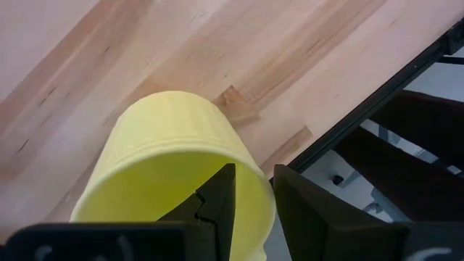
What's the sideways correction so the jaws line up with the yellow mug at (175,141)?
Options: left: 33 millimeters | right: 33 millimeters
left: 33 millimeters
